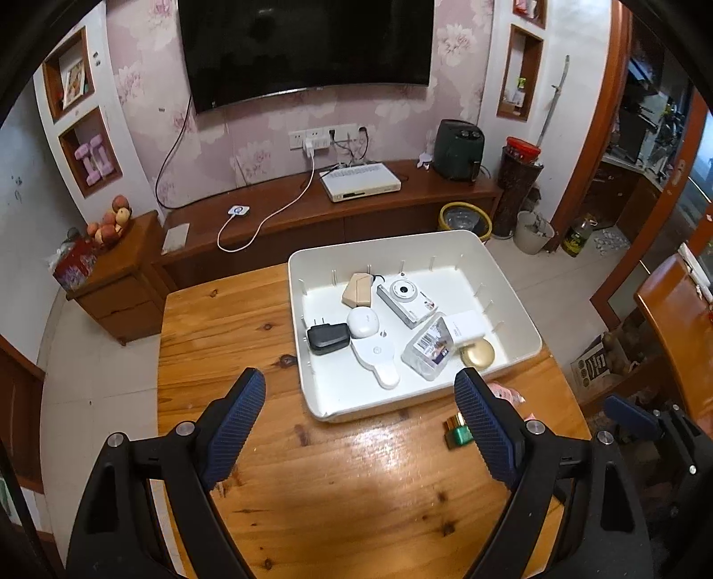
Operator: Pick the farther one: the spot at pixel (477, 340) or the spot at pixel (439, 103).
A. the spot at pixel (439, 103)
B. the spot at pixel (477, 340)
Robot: A. the spot at pixel (439, 103)
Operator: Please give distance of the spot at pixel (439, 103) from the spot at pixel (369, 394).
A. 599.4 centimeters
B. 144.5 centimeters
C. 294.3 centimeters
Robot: B. 144.5 centimeters
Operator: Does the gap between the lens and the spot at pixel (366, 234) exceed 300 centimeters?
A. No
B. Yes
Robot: A. No
